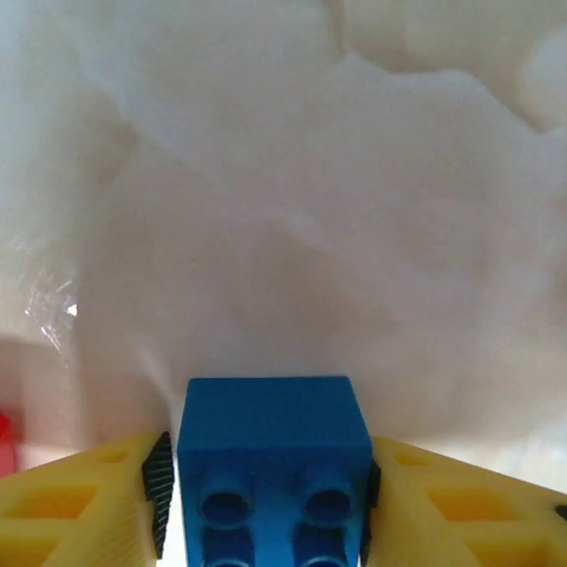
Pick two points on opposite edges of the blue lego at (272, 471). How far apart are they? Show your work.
Actual size: about 3.1 cm
Opposite edges: (180, 471), (369, 471)
Apparent size = 369 - 180 = 189 px
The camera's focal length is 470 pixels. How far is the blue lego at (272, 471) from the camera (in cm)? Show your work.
Distance = focal length * actual size / apparent size = 470 * 3.1 / 189 = 7.7 cm
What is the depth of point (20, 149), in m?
0.07
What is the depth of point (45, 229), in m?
0.08
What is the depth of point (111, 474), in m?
0.07
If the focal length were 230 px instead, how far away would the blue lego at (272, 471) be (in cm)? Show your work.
Distance = focal length * actual size / apparent size = 230 * 3.1 / 189 = 3.8 cm
